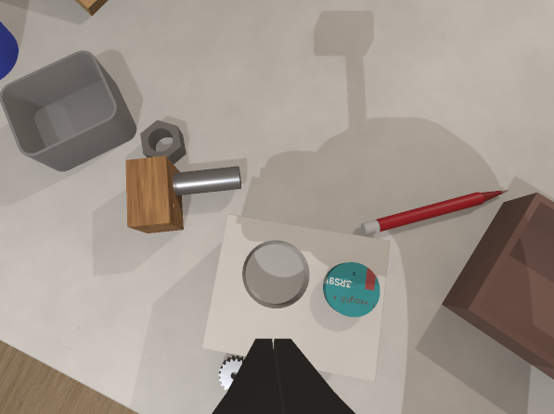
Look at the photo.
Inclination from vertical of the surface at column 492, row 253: 0 degrees
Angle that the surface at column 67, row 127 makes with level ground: 0 degrees
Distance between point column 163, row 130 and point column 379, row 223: 23.4 cm
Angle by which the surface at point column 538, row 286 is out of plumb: 90 degrees
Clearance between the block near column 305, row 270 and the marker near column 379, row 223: 1.3 cm
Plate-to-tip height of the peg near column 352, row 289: 1.0 cm
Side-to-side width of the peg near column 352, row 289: 3.8 cm
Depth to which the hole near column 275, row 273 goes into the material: 3.3 cm
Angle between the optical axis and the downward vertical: 12 degrees
